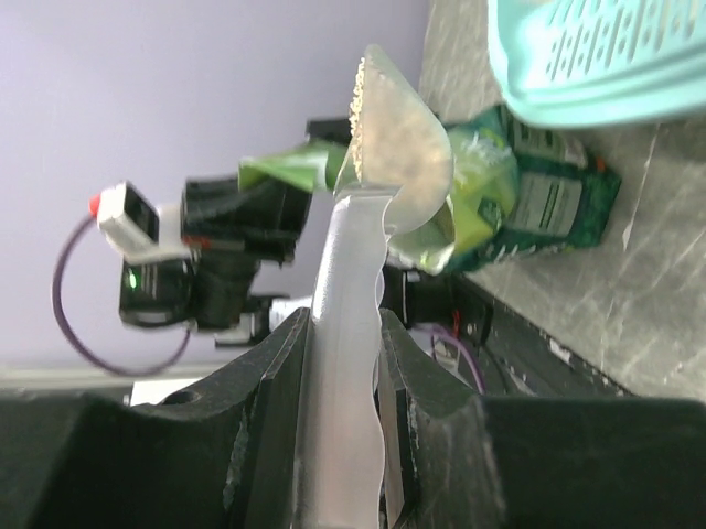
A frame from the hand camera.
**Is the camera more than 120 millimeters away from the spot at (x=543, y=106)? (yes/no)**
Yes.

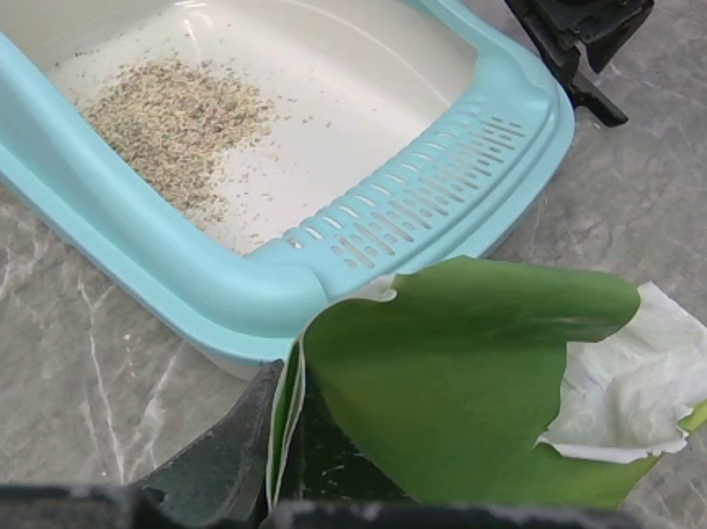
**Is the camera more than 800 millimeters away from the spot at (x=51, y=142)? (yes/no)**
No.

